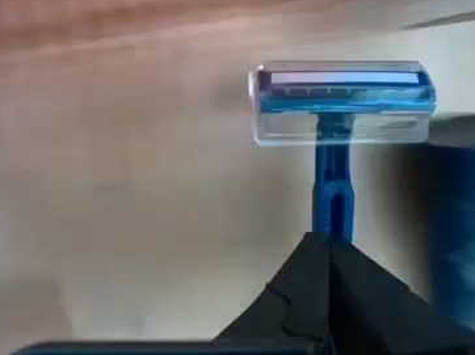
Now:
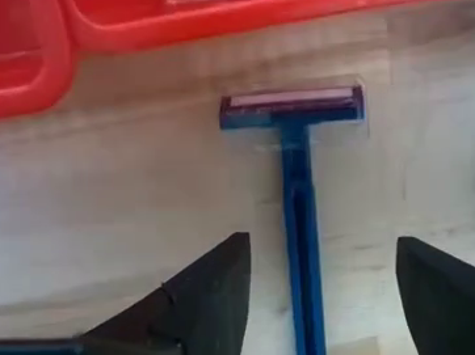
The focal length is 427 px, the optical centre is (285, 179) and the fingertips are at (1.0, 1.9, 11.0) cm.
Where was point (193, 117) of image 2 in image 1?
[1, 78]
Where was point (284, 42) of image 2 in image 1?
out of view
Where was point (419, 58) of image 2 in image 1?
[282, 18]
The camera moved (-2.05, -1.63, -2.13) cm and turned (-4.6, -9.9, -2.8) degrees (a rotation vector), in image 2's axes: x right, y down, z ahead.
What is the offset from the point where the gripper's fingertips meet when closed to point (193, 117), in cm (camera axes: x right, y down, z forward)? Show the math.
In image 1: (1, 78)
Lens distortion: small
Corrected for the turn = (1, 78) rotated by (4.6, 9.9, 2.8) degrees = (98, 41)
Shift in x = 98 - 193 = -95 px
Pixels from centre = 98 - 285 = -187 px
Depth = (focal length * move right - pixels from centre * move ahead) / shift = (427 * (-2.05) - (-187) * (-2.13)) / (-95) = (-875.35 - 398.31) / (-95) = -1273.66 / (-95) = 13.4 cm
Right of the camera = (x - centre x) * depth / focal length = (193 - 285) * 13.4 / 427 = -2.9 cm
Down from the camera = (y - centre y) * depth / focal length = (117 - 179) * 13.4 / 427 = -1.9 cm
Offset = (right, down, depth) - fingertips = (-2.9, -1.9, 13.4) - (1.0, 1.9, 11.0) = (-3.9, -3.8, 2.4) cm
Would the fingertips close on that exact spot? no
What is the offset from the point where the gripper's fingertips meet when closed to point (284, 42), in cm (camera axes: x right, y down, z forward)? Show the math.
In image 1: out of view, so can't triangulate
Estimated depth ≈ 12.9 cm
Right of the camera = (x - centre x) * depth / focal length = (284 - 285) * 12.9 / 427 = 0.0 cm
Down from the camera = (y - centre y) * depth / focal length = (42 - 179) * 12.9 / 427 = -4.1 cm
Offset = (right, down, depth) - fingertips = (0.0, -4.1, 12.9) - (1.0, 1.9, 11.0) = (-1.0, -6.0, 1.9) cm
Would the fingertips close on that exact spot? no
